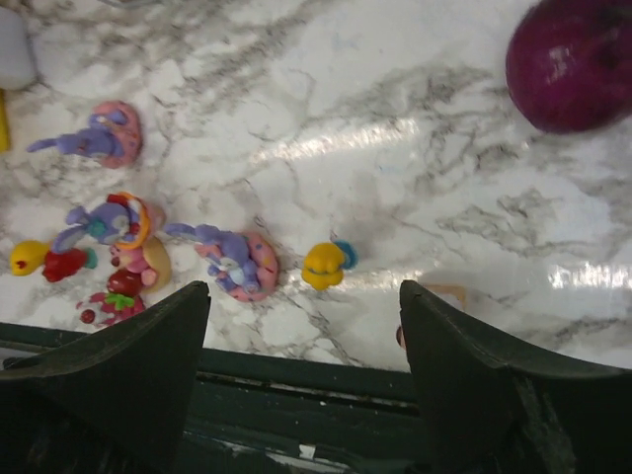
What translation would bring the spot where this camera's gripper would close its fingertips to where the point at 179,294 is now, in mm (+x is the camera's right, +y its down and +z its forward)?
(-40, -1, -22)

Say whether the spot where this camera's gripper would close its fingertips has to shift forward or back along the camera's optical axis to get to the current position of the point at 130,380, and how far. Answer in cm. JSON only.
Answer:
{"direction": "back", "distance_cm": 6.2}

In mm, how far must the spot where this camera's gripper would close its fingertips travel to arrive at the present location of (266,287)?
175

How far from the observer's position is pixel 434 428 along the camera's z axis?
0.105 m

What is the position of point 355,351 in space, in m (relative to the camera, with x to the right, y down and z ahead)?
(0.030, 0.091, 0.315)

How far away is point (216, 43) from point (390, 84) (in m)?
0.156

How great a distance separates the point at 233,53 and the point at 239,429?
1.146 ft

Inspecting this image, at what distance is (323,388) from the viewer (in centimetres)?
33.7

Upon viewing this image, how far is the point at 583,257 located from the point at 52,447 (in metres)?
0.271

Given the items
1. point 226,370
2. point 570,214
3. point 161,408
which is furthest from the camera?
point 226,370

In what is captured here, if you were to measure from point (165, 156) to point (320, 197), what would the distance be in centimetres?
16.6

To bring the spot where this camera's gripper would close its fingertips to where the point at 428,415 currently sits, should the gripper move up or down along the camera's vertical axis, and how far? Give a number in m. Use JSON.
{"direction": "down", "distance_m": 0.031}

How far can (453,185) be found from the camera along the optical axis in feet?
0.859

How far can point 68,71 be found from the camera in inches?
15.92

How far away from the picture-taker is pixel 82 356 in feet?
0.260

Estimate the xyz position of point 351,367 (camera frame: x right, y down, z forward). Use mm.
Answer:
(27, 107, 320)

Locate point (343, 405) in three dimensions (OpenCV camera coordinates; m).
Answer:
(0.021, 0.142, 0.329)

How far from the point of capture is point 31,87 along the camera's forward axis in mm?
435

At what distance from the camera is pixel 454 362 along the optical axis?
3.49 inches

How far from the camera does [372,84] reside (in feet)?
0.897

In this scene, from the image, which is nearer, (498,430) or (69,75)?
(498,430)

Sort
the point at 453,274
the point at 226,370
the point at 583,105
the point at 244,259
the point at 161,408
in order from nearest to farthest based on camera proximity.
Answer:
1. the point at 161,408
2. the point at 583,105
3. the point at 453,274
4. the point at 244,259
5. the point at 226,370

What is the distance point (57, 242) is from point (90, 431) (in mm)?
261

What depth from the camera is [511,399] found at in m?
0.063

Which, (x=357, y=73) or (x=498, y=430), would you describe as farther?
(x=357, y=73)

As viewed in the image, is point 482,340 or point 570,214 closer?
point 482,340

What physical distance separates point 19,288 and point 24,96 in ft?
0.829
